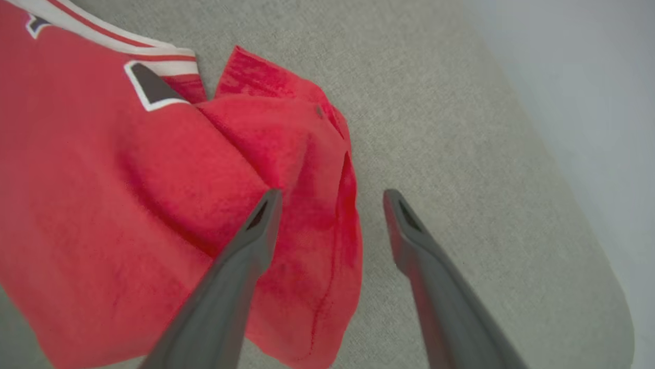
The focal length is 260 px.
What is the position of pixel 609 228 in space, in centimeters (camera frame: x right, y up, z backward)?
(46.1, -7.2, -39.2)

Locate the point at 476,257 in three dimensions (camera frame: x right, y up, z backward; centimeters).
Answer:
(13.1, -6.4, -22.2)

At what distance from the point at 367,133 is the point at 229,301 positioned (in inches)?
6.33

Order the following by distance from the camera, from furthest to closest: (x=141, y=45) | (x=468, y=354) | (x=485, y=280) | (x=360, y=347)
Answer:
1. (x=485, y=280)
2. (x=360, y=347)
3. (x=141, y=45)
4. (x=468, y=354)

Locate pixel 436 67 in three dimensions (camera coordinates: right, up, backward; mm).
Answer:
(96, 103, -220)

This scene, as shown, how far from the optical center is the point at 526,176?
0.799 feet

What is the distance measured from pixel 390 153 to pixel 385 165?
11 mm

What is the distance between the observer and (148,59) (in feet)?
0.501

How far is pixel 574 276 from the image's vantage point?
25.9cm

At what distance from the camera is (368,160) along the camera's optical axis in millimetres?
199

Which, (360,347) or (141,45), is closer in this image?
(141,45)

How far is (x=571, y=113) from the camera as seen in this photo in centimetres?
33.9

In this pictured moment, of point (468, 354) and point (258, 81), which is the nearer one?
point (468, 354)

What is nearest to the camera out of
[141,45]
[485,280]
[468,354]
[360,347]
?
[468,354]

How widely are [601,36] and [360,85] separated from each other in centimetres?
30.2

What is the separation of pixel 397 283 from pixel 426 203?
0.069 m

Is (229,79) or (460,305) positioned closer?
(460,305)

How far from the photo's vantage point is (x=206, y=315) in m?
0.062

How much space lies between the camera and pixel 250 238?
0.274 feet

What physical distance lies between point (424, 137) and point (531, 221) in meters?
0.143

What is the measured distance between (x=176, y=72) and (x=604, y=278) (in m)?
0.470

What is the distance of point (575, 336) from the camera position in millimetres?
258

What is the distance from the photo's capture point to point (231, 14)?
0.178 meters
